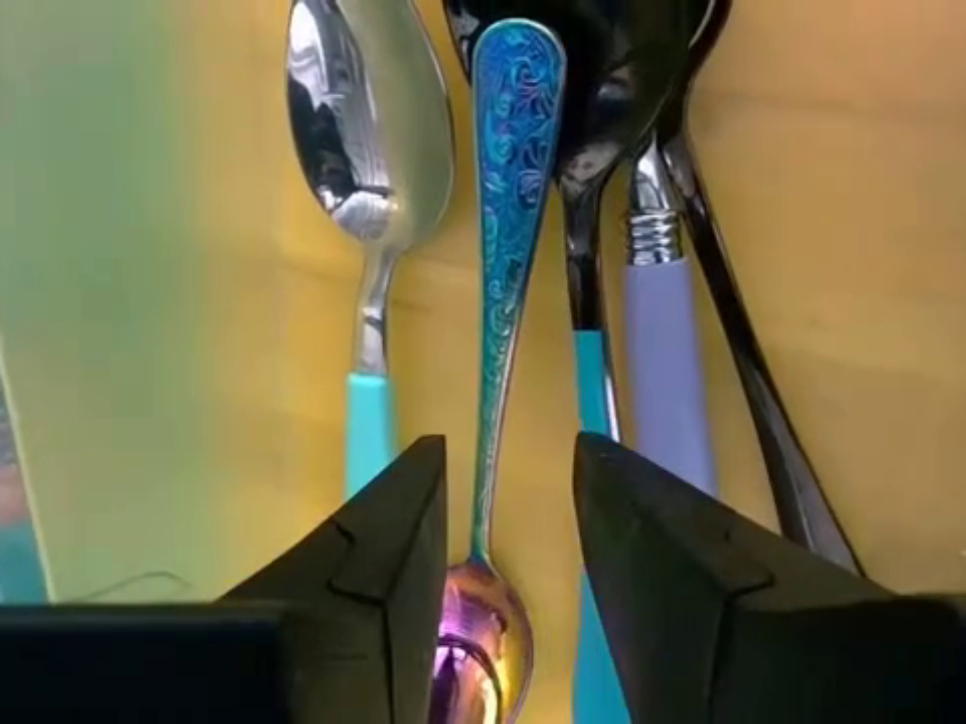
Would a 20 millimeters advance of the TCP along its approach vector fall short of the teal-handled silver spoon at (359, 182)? Yes
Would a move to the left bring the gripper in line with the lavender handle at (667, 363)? No
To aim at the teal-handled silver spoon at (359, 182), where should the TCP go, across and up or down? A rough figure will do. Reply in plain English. Roughly 31 millimeters left and 43 millimeters up.
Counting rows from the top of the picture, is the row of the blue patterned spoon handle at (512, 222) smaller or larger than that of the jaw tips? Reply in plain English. The row number is smaller for the blue patterned spoon handle at (512, 222).
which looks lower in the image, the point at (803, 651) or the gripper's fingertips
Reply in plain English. The point at (803, 651) is lower in the image.
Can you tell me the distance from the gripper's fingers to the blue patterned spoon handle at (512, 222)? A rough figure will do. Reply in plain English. The blue patterned spoon handle at (512, 222) is 46 millimeters away.
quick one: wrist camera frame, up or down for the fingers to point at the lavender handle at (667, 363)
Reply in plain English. Move the hand up.
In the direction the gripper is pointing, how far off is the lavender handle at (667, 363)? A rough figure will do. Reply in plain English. Roughly 25 millimeters ahead of the tips.
